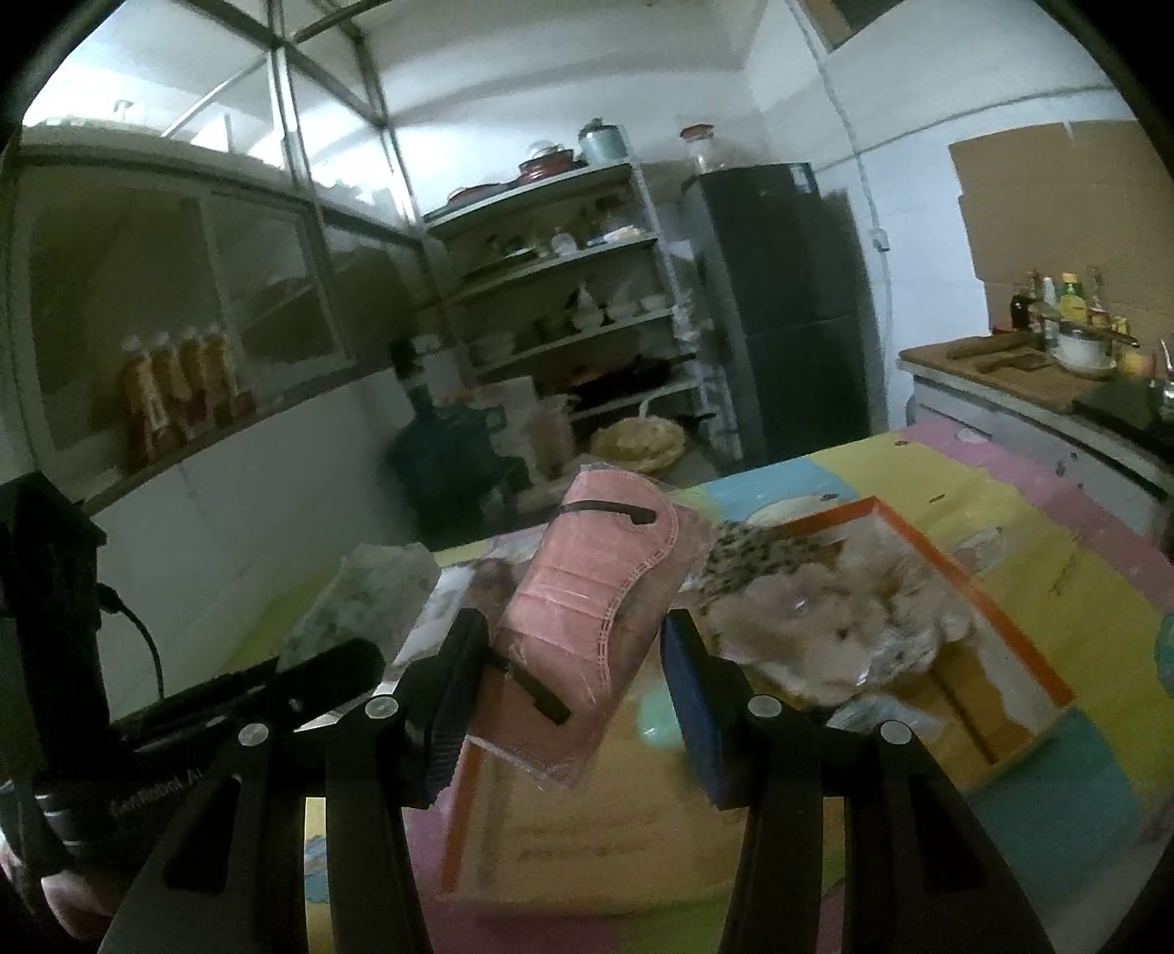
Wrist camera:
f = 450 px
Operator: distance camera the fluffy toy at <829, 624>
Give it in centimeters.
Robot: 16.4cm
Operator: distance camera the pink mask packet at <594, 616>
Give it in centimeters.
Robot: 11.2cm
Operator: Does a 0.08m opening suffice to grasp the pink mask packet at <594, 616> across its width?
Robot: yes
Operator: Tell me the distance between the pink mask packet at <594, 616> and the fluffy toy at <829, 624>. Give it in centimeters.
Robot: 11.6cm
